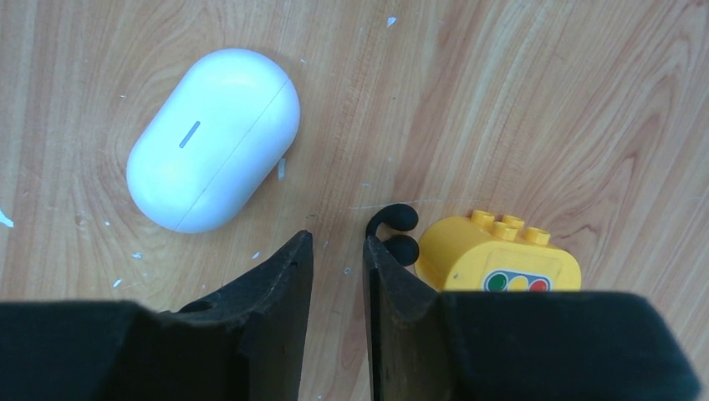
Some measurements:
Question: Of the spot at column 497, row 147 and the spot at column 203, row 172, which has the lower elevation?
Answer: spot at column 497, row 147

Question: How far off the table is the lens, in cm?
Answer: 14.2

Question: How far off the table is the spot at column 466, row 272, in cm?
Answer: 3.1

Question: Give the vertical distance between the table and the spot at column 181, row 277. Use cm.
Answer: 0.0

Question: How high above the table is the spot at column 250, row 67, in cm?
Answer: 2.1

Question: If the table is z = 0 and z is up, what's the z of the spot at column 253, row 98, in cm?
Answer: 2.3

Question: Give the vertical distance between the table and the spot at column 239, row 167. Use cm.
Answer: 2.3

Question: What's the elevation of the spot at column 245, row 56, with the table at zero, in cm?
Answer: 1.8

